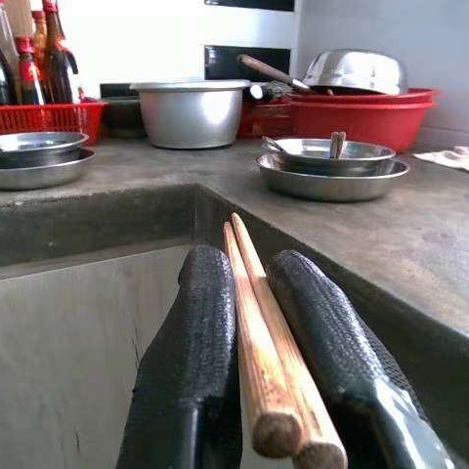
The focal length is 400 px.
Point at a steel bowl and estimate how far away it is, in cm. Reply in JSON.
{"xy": [191, 114], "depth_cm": 72.2}
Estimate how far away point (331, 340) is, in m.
0.06
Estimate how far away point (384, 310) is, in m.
0.27
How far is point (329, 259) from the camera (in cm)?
31.6
